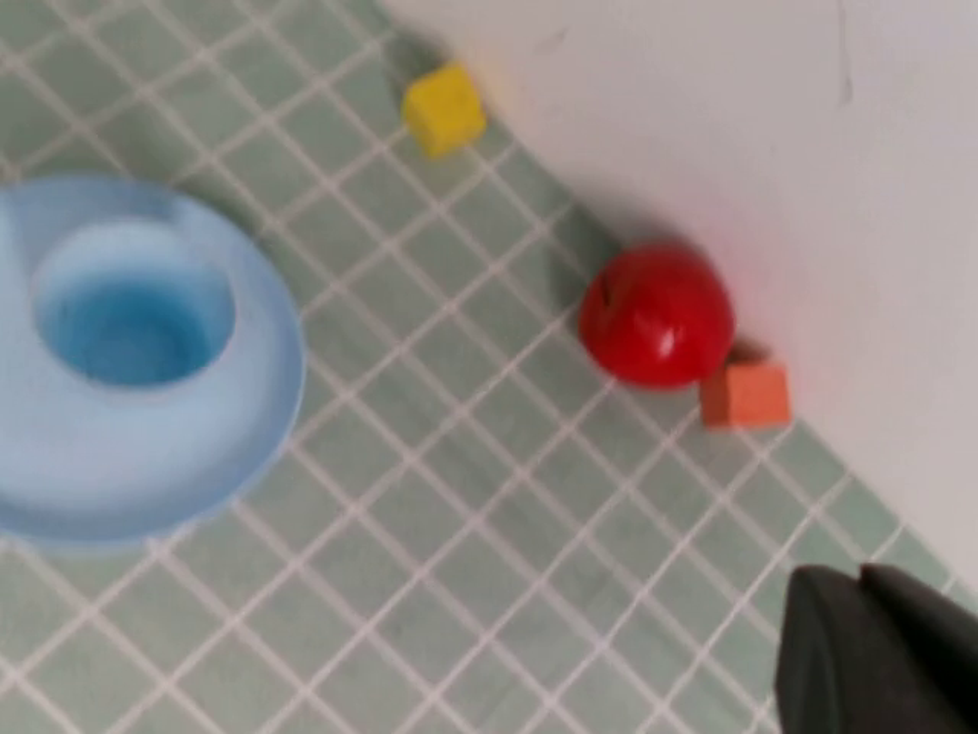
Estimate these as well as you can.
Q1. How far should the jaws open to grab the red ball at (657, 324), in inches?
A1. 3.1

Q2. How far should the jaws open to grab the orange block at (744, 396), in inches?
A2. 1.9

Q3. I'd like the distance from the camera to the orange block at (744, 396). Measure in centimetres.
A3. 52.7

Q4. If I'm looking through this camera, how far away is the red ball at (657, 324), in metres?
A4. 0.481

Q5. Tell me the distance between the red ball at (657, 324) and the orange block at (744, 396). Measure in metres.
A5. 0.084

